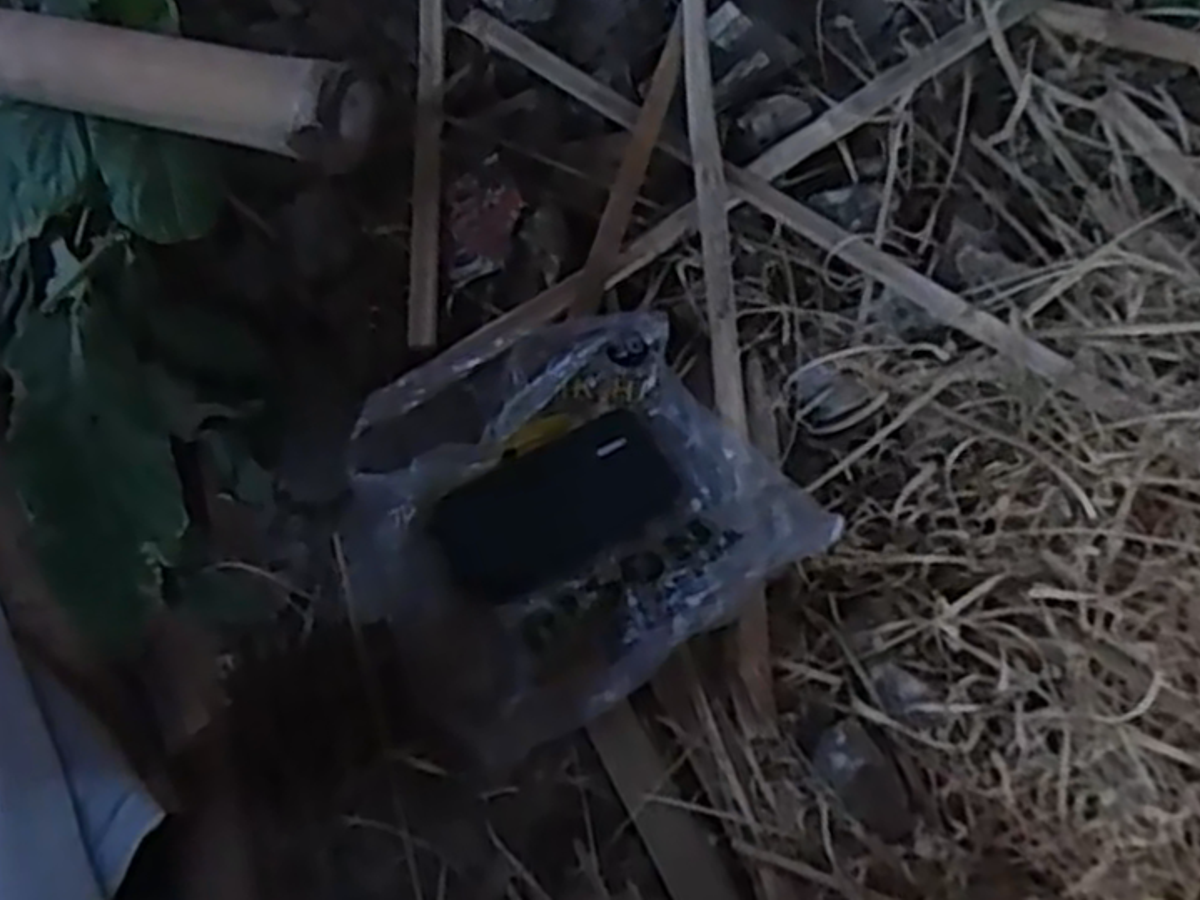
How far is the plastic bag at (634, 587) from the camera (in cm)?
76.7
